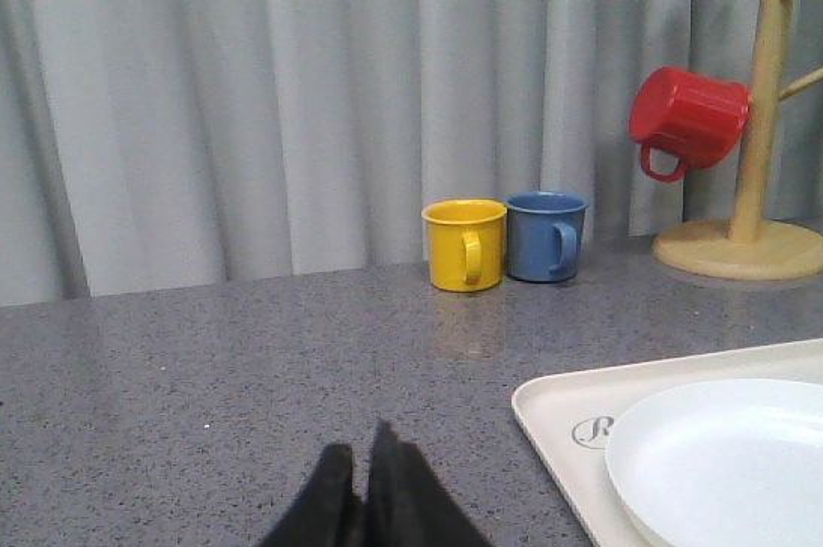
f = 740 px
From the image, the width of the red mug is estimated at 9.3 cm.
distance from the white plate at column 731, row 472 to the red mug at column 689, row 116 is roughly 34.0 cm
